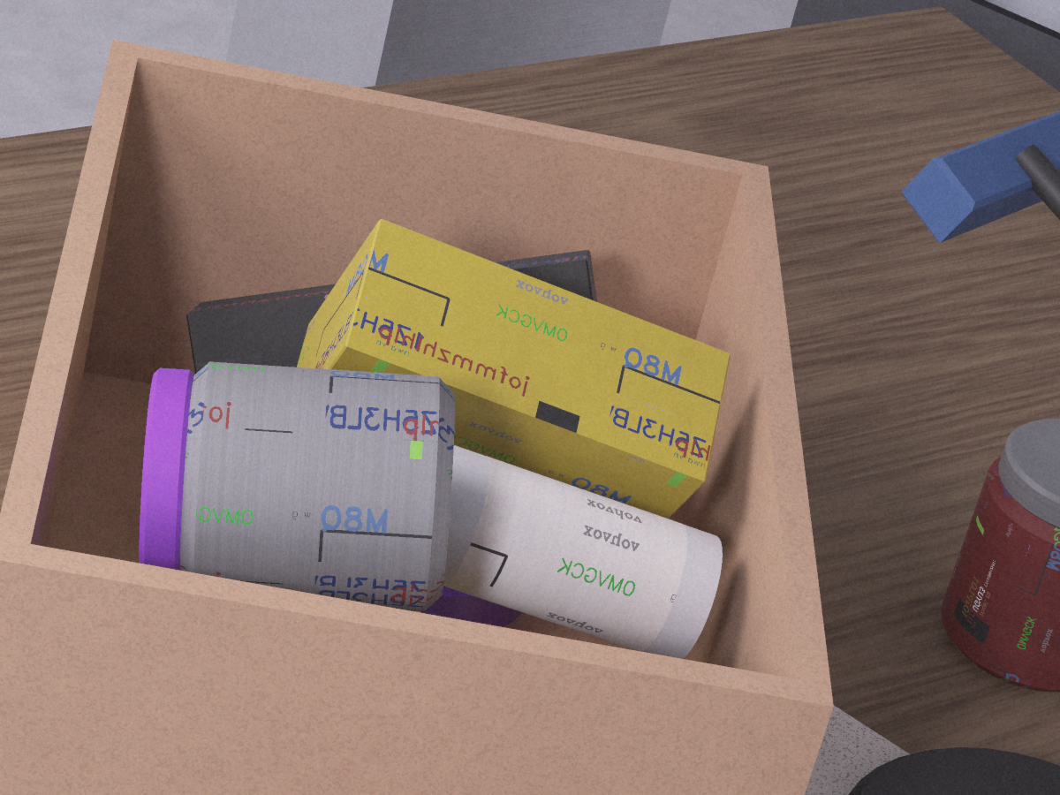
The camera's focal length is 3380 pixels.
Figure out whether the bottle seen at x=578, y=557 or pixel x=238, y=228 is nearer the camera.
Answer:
The bottle seen at x=578, y=557 sits closer.
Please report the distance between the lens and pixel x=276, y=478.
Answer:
It's roughly 3.9 ft from the lens.
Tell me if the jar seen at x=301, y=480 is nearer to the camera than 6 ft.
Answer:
yes
